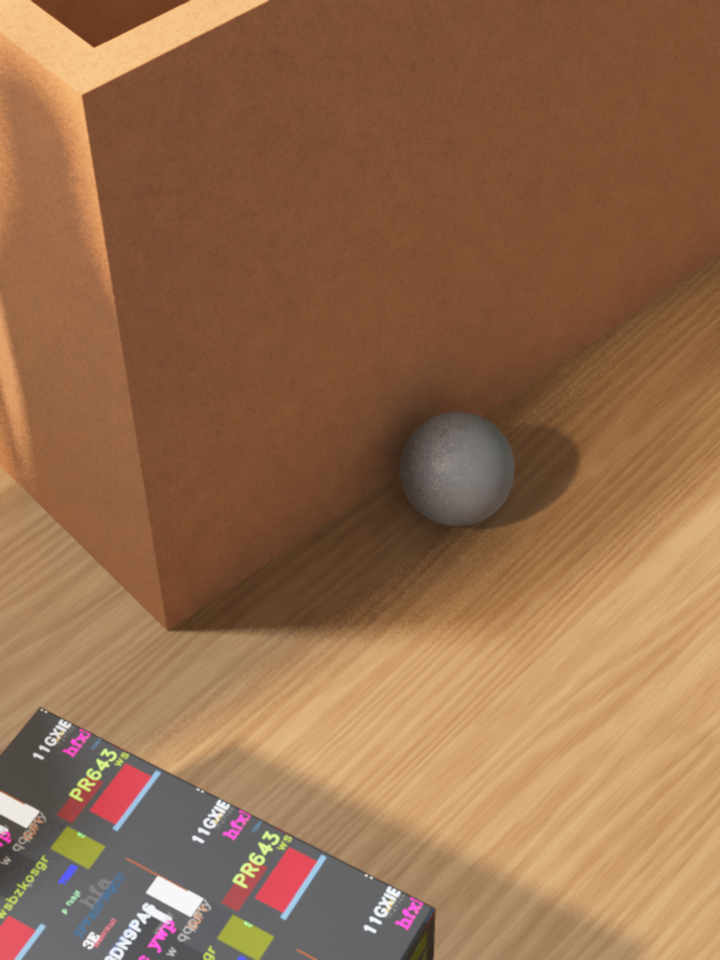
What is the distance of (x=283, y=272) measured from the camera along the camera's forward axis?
0.533 m

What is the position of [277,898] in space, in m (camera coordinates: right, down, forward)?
(-0.021, 0.108, 0.461)

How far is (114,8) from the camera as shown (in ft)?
2.500

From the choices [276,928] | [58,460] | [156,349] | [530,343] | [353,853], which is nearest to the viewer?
[276,928]

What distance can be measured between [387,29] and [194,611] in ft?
0.692

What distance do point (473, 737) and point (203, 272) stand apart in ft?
0.575

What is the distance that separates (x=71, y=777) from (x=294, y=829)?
0.302 feet

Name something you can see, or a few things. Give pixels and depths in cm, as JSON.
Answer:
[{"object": "ball", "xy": [457, 469], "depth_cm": 60.2}]

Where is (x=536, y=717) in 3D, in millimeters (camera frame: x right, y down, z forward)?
(57, 77, 578)

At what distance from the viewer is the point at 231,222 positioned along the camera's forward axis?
19.81 inches

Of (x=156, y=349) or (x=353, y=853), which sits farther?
(x=353, y=853)

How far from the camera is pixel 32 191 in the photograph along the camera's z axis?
0.493 m

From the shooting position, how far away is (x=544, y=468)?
648mm

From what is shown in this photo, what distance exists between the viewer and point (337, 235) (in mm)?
540

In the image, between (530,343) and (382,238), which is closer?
(382,238)

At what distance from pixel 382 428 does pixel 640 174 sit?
5.21 inches

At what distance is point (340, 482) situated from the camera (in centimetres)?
62.4

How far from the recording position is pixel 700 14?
23.94 inches
